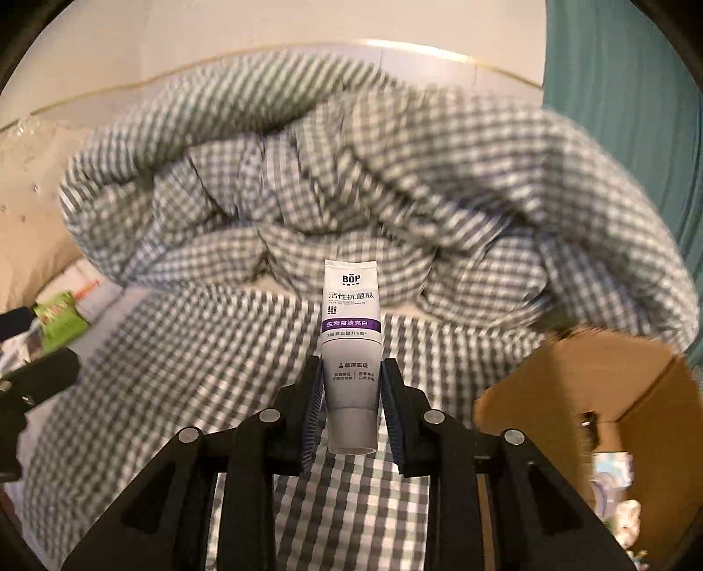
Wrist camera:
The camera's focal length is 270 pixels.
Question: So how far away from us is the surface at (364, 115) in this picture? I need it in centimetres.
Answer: About 26.6 centimetres

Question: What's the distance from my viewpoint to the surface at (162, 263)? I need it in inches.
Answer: About 15.0 inches

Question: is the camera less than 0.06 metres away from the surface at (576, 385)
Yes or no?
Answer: No

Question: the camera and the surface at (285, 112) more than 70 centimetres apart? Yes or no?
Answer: No

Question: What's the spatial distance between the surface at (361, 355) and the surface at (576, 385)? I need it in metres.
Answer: About 0.148 metres

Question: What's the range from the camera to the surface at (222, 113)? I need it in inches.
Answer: About 11.2 inches

